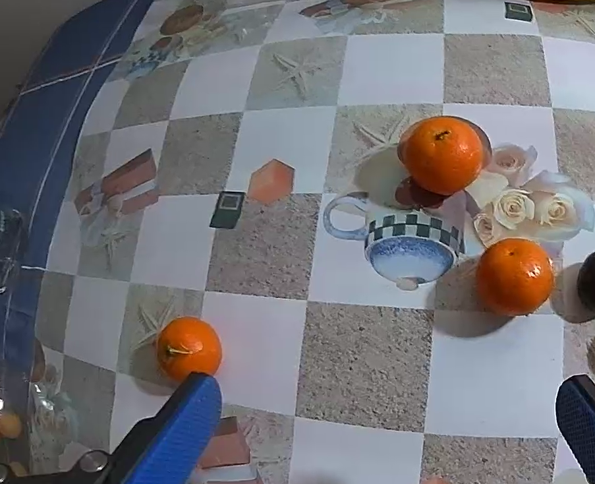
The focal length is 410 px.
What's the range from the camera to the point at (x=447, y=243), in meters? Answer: Its depth is about 0.195 m.
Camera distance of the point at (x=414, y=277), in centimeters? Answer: 19.7 cm, roughly.
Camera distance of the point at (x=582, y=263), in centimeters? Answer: Maybe 16.6 cm.
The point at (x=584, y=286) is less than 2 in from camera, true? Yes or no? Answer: No
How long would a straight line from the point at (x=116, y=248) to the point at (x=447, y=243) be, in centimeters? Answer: My estimate is 22.6 cm.
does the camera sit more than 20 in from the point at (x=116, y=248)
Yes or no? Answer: No
